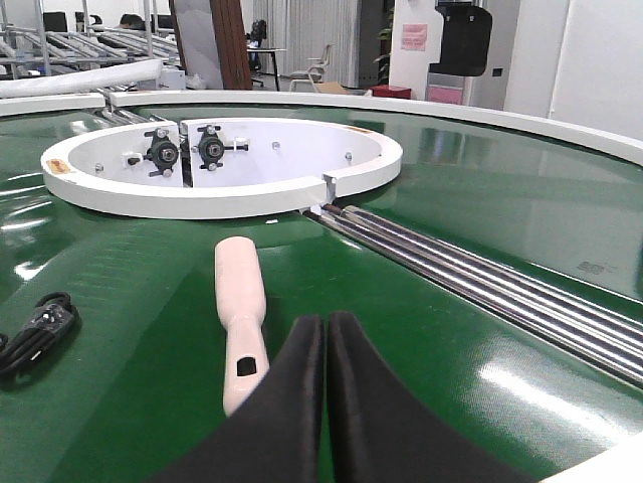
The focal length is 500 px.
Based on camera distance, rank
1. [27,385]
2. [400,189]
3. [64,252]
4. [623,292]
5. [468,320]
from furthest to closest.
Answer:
[400,189]
[64,252]
[623,292]
[468,320]
[27,385]

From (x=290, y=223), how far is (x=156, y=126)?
1.825ft

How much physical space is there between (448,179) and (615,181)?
30.3cm

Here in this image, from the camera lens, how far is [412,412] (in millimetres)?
76

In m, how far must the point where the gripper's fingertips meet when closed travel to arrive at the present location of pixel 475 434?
0.260

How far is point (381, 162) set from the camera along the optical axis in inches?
33.20

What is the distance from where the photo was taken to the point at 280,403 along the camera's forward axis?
79 millimetres

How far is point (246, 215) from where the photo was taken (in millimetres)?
678

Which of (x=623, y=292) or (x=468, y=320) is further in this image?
(x=623, y=292)

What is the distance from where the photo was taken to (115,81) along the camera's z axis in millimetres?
1882

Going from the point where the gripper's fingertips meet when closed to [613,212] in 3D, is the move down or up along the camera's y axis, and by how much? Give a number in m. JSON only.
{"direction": "up", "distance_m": 0.050}

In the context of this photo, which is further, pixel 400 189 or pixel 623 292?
pixel 400 189

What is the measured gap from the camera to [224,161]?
1189 millimetres

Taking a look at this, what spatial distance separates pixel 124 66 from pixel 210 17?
1.301 ft

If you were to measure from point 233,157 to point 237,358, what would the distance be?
0.962m

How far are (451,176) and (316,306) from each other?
53.8 cm

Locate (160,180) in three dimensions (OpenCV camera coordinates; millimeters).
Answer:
(-361, -100, 1102)

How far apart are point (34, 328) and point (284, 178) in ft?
2.728

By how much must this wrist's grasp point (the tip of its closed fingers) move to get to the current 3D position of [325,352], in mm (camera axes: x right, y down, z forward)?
(0, -4, -17)

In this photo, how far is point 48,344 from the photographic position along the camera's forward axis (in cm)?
39.9

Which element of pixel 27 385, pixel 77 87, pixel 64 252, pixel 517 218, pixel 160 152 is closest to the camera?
pixel 27 385

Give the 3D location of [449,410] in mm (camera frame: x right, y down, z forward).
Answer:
(89, 130, 354)

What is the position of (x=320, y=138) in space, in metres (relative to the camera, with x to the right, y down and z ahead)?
(-0.006, -0.204, 1.159)

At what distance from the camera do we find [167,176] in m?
1.115

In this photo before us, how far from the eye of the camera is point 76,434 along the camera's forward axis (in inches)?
12.82

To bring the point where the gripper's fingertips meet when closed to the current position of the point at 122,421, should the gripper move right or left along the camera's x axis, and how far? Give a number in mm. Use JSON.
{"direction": "left", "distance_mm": 136}

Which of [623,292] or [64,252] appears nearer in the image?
[623,292]
